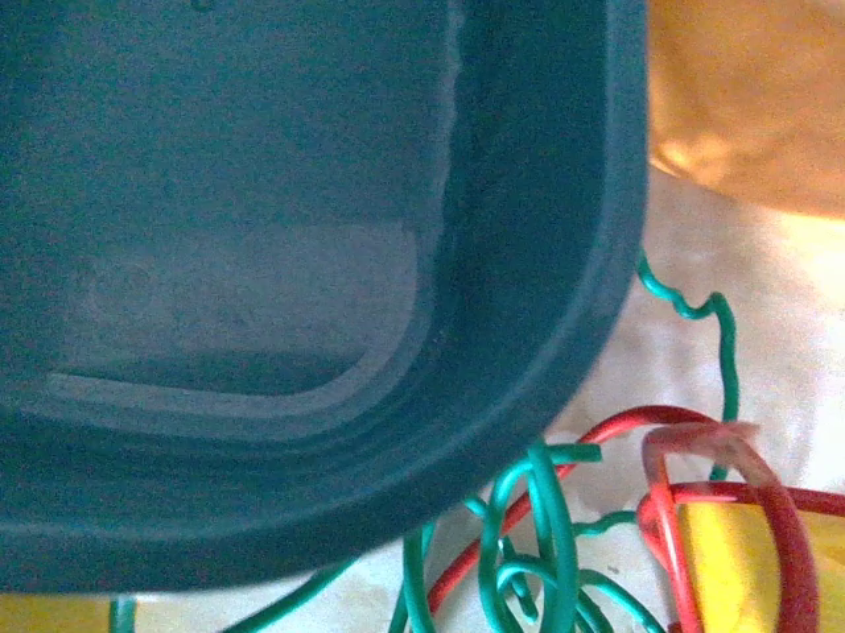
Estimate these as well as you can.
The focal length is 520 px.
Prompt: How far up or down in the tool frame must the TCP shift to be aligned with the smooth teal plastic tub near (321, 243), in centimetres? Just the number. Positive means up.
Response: 3.5

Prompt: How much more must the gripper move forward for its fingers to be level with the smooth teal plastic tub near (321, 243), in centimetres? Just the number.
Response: 4.8

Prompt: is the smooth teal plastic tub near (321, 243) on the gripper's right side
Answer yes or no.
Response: No

